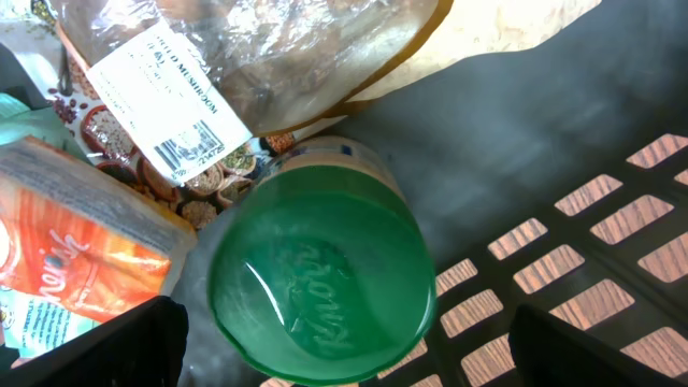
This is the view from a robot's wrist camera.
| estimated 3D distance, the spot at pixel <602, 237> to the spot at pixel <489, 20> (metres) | 0.099 |
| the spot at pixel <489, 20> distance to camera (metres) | 0.144 |
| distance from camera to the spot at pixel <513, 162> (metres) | 0.174 |
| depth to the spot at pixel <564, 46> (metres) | 0.157 |
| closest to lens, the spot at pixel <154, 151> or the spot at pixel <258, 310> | spot at pixel <258, 310> |
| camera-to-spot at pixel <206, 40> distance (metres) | 0.116 |
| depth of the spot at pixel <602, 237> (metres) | 0.137 |
